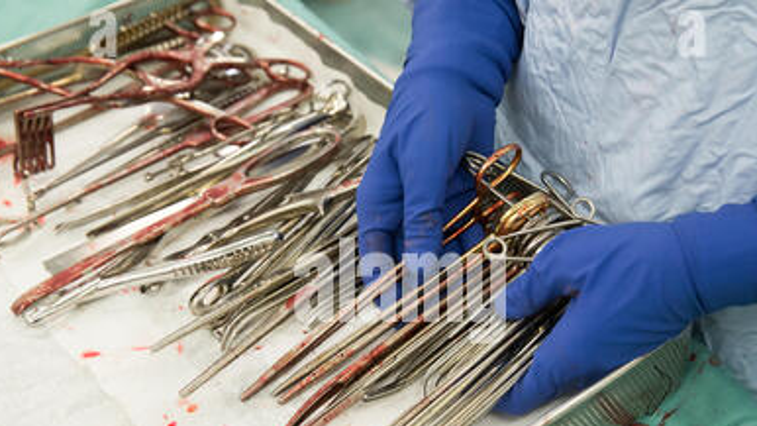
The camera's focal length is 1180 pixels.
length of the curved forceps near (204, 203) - 24.8 cm
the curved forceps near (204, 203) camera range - 76.7 cm
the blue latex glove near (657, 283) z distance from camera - 63.2 cm
